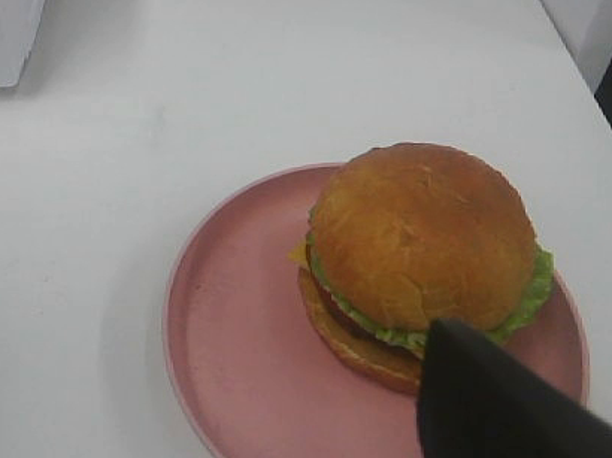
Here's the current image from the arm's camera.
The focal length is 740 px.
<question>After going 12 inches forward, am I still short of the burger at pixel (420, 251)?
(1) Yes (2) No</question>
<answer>2</answer>
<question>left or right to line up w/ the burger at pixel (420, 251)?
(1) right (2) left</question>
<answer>1</answer>
